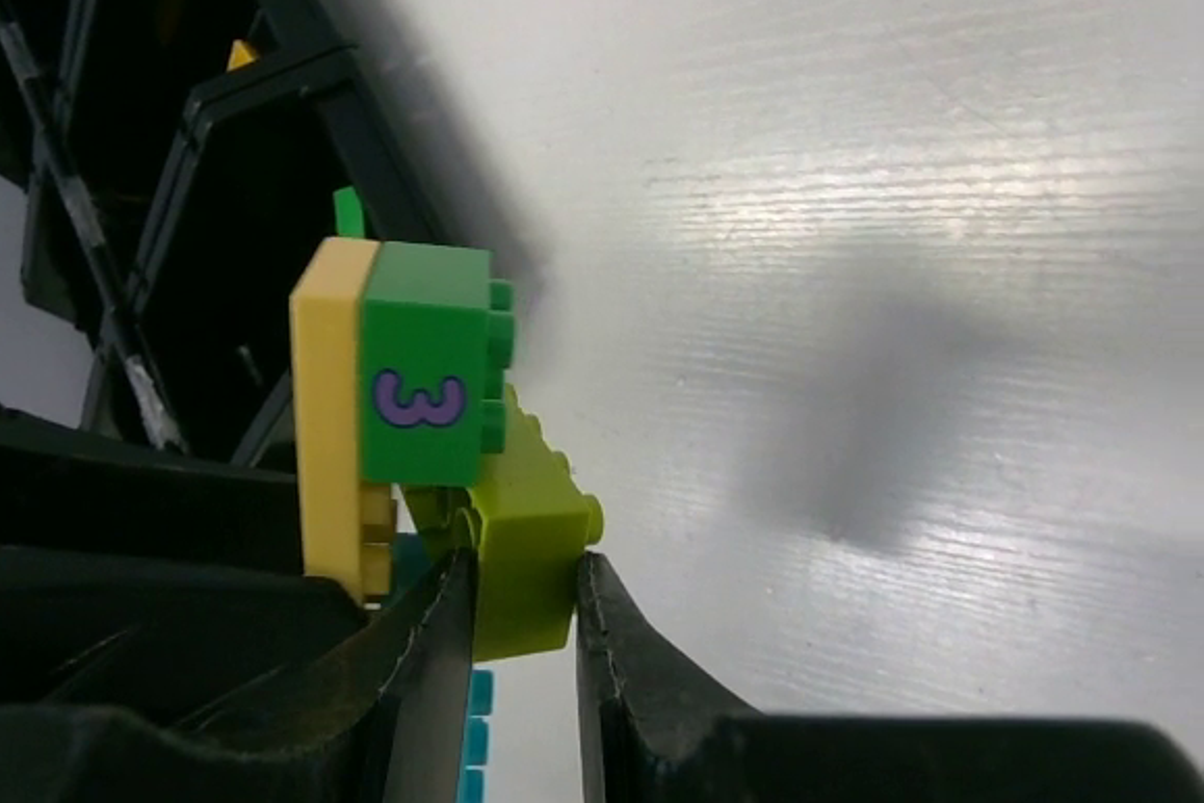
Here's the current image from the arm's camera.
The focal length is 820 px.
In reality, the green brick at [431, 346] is 2.3 centimetres wide.
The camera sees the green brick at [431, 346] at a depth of 12.6 centimetres.
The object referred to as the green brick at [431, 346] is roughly 4.2 centimetres long.
